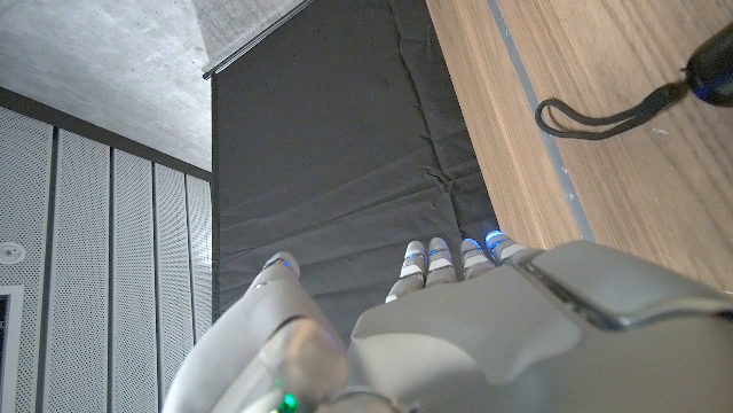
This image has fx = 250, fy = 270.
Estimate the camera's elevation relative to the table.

About 13.3 centimeters

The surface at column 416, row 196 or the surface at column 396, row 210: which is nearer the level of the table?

The surface at column 416, row 196

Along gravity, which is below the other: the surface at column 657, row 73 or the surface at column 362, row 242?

The surface at column 657, row 73

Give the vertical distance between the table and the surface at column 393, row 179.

About 18.1 centimeters

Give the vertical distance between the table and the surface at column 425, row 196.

About 11.4 centimeters

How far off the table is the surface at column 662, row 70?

About 0.0 centimeters

